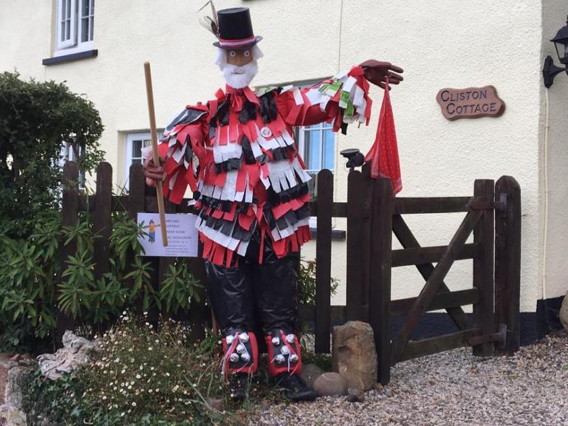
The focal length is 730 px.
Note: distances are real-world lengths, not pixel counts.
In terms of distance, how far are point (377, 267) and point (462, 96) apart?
2066 mm

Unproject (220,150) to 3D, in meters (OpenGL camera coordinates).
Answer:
(-0.35, 0.34, -4.03)

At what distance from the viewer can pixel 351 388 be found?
431 centimetres

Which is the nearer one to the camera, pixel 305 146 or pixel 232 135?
pixel 232 135

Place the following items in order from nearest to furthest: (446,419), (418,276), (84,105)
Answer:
(446,419) < (84,105) < (418,276)

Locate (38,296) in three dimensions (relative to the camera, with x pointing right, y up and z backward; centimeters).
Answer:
(-146, -50, -434)

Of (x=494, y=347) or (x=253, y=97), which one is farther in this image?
(x=494, y=347)

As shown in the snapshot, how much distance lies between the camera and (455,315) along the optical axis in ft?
17.4

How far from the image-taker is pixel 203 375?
3.98 metres

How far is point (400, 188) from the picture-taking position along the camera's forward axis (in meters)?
4.59

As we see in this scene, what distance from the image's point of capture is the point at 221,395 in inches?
156

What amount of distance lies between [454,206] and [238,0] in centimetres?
377

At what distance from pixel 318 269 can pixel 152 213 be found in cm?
106

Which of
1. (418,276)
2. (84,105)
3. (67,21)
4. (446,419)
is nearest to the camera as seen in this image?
(446,419)

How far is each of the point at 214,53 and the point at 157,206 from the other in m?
3.80

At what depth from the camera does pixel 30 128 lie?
484 cm

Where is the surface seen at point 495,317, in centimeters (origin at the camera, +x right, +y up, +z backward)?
(158, -78, -549)

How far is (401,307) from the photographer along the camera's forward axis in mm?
4771

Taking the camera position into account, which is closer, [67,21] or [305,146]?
[305,146]

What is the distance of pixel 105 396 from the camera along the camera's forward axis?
3.78m

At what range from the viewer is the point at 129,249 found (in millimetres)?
4385

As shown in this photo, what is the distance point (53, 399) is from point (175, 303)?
864 mm

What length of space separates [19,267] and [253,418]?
161 cm
